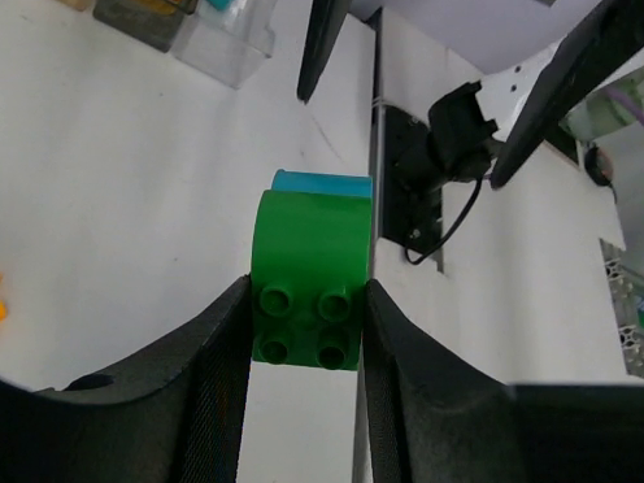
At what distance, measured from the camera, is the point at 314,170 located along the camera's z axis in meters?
0.555

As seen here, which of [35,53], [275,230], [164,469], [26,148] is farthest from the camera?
[35,53]

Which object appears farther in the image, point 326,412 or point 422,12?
point 422,12

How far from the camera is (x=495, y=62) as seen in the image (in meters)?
0.830

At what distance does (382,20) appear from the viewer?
2.396 ft

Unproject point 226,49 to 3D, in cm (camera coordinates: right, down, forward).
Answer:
(-9.2, -18.5, 48.5)

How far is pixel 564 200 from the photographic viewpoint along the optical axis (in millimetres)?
874

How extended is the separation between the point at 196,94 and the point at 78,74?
108 mm

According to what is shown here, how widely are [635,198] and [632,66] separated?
3.603 feet

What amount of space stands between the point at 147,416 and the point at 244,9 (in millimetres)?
599

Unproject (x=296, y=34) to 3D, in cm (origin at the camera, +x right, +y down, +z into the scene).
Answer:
(-3.1, -25.7, 62.2)

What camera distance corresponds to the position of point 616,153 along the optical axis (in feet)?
4.077

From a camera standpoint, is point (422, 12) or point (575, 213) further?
point (575, 213)

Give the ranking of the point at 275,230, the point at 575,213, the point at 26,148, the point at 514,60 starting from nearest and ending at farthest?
the point at 275,230 < the point at 26,148 < the point at 514,60 < the point at 575,213

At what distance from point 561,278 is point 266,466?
1.853ft

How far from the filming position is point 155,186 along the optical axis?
0.440m

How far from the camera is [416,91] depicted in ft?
2.329

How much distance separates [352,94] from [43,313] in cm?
43.9

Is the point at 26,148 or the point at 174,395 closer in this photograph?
the point at 174,395

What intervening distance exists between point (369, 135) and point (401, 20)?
250 millimetres

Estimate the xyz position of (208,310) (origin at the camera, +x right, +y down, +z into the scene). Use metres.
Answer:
(-0.026, 0.016, 0.115)

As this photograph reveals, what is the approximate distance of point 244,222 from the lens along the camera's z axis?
47.9 centimetres

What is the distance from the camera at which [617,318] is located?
2.731 feet
